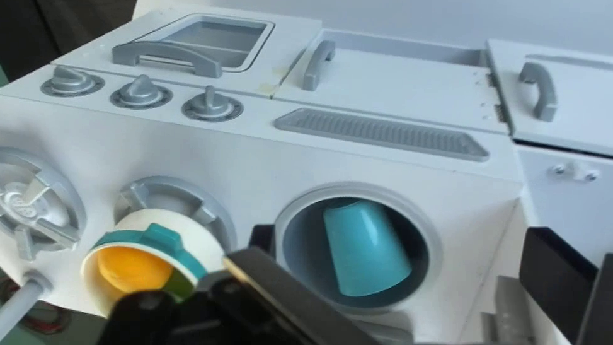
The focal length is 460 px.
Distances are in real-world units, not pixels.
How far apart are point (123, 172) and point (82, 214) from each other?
0.083 m

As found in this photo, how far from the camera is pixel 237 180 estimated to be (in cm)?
43.0

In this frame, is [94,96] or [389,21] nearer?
[94,96]

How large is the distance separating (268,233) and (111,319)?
5.9 cm

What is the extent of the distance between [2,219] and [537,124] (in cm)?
57.8

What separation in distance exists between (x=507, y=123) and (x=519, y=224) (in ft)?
0.478

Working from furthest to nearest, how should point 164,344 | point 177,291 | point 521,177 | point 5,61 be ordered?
1. point 5,61
2. point 177,291
3. point 521,177
4. point 164,344

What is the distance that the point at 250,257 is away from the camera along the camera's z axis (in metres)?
0.122

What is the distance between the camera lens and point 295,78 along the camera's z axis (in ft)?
1.712

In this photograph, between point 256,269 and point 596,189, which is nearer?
point 256,269

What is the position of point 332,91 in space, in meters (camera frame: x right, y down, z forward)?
(0.028, -0.087, 0.501)

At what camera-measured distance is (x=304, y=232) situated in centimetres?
46.3

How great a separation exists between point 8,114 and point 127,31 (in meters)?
0.226

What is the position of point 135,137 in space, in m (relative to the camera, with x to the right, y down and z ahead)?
(-0.157, -0.032, 0.428)

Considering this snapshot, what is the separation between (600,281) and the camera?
0.378 ft

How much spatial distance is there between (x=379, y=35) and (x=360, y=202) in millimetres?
394

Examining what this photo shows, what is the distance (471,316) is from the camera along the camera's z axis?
455mm

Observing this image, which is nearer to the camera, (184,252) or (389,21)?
(184,252)

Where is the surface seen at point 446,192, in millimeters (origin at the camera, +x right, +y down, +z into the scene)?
(119, 17, 389)

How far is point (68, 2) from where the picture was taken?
1723mm

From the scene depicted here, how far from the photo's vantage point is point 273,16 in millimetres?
731

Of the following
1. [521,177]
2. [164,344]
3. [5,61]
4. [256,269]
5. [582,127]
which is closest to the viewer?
[164,344]

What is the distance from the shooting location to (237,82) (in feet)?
1.641
